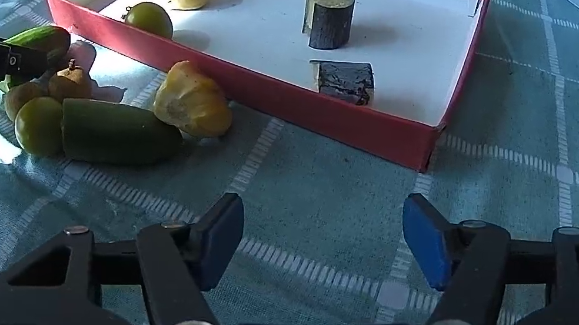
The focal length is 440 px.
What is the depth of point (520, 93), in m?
0.296
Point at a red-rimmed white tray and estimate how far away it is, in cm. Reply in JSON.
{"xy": [416, 14], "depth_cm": 35.4}
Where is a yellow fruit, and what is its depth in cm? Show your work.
Position in the image: (191, 102)
Edges: (162, 84), (231, 123)
Size in pixels = sqrt((231 - 162)^2 + (123 - 84)^2) = 79 px
Real size ≈ 4.2 cm
Depth = focal length * real size / size in pixels = 440 * 4.2 / 79 = 23.4 cm
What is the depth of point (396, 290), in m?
0.184
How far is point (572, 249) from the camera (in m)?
0.075
